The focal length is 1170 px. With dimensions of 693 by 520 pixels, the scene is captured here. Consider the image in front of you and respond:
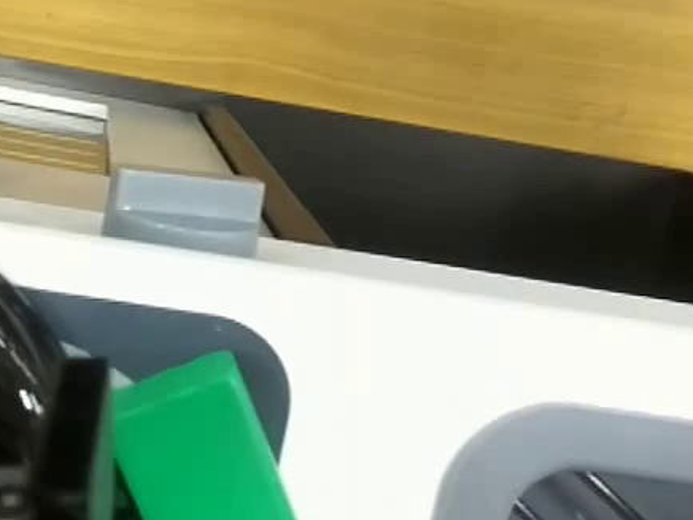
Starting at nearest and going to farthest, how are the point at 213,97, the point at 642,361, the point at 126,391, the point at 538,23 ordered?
the point at 126,391 → the point at 642,361 → the point at 213,97 → the point at 538,23

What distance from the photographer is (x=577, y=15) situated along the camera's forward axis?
776mm

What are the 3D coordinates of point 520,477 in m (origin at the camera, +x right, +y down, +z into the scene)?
(0.037, 0.047, 0.258)

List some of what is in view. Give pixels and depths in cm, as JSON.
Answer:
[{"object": "block", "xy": [226, 493], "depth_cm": 23.1}]

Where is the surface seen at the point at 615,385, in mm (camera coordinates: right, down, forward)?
(57, 27, 259)

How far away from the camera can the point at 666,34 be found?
792 millimetres

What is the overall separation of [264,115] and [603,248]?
227mm

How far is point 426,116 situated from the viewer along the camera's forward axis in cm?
77.3

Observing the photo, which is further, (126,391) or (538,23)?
(538,23)

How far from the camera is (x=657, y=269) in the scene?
746 mm

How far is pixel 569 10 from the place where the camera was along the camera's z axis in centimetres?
77.3

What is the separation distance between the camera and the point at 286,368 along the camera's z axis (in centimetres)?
24.2

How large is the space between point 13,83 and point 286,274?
427mm

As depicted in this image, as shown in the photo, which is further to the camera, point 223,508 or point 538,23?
point 538,23

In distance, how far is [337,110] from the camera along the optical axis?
70.0 centimetres

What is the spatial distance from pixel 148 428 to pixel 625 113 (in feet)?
2.072

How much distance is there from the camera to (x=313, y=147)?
2.275 ft

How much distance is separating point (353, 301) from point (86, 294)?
5.5 cm
